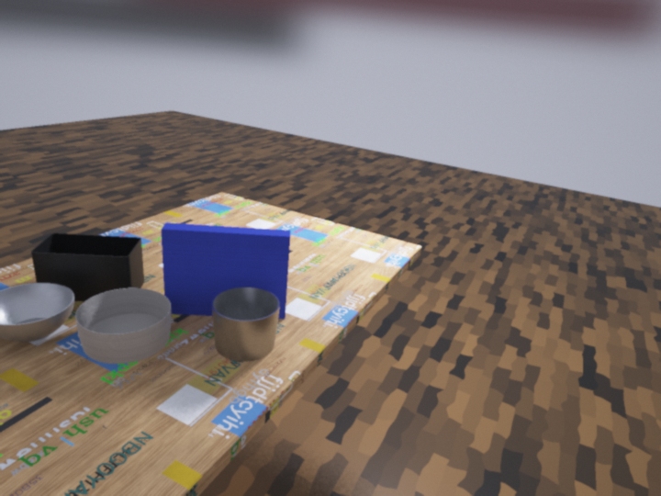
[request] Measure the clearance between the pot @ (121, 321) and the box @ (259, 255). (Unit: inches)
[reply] About 0.8 inches.
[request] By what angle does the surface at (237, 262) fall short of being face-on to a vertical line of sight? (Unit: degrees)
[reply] About 90°.
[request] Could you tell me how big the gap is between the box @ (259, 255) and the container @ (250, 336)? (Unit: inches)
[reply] About 1.0 inches.
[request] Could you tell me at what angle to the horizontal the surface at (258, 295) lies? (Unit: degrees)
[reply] About 88°.
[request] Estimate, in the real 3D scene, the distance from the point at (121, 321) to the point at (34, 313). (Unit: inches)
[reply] About 5.9 inches.
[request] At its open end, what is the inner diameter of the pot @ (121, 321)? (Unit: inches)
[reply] About 5.6 inches.
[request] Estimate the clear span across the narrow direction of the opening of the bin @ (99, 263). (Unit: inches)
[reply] About 3.5 inches.
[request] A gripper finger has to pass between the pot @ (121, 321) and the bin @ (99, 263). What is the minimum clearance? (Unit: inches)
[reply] About 1.9 inches.
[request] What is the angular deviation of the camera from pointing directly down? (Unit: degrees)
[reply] About 66°.
